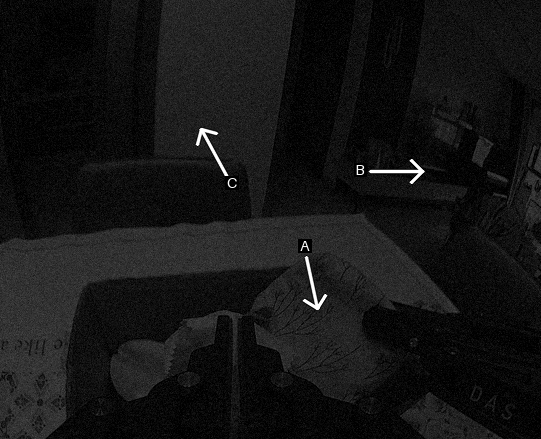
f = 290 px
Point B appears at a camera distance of 2.70m.
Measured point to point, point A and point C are 1.20m apart.
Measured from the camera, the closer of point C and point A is point A.
